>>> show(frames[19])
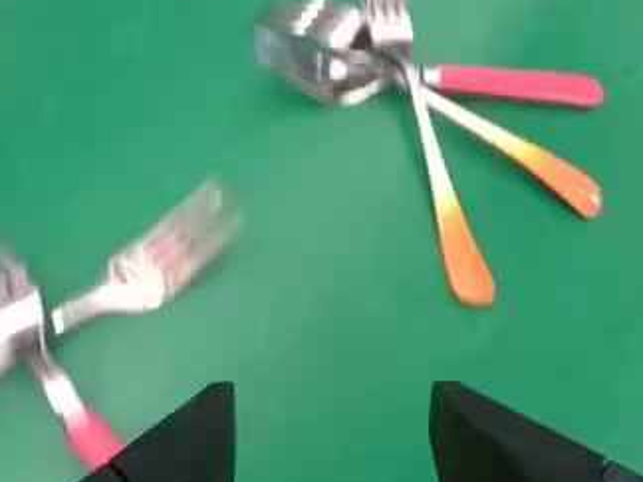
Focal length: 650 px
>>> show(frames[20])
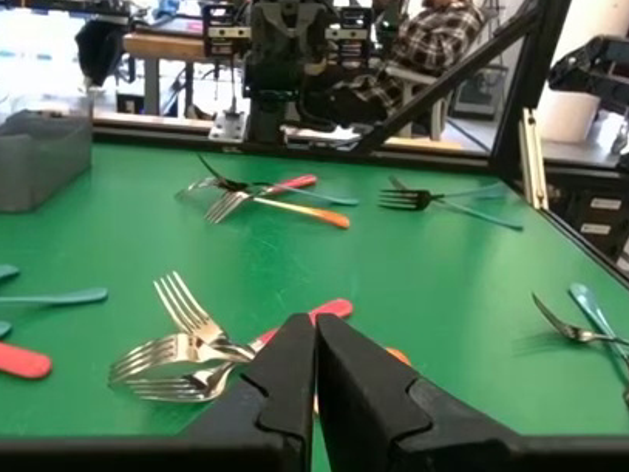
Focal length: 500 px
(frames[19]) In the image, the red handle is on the right.
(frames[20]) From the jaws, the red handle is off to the left as seen in the photo.
